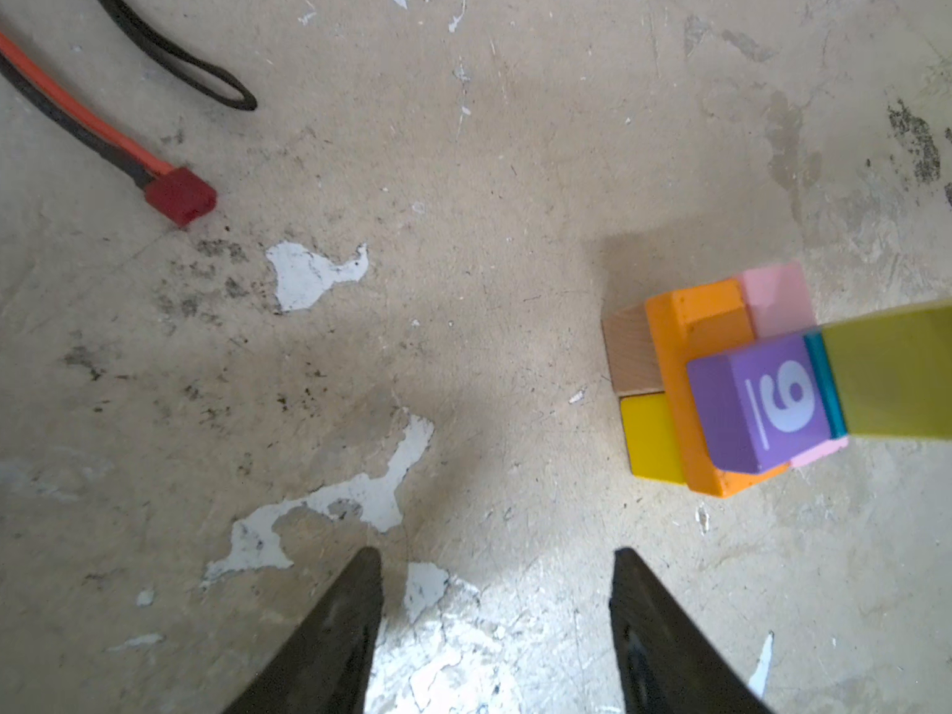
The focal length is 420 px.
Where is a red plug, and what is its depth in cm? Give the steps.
Pixel: (180, 195)
Edge pixels: (165, 216), (196, 176)
Size in pixels = sqrt((196 - 165)^2 + (216 - 176)^2) = 51 px
Physical size ≈ 1.4 cm
Depth = focal length * physical size / size in pixels = 420 * 1.4 / 51 = 11.5 cm
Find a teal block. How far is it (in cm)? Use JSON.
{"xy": [815, 341], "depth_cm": 11.6}
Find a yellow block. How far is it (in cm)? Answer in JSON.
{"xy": [654, 449], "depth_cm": 14.7}
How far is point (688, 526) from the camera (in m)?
0.164
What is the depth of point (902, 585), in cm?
20.0
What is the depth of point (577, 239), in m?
0.170
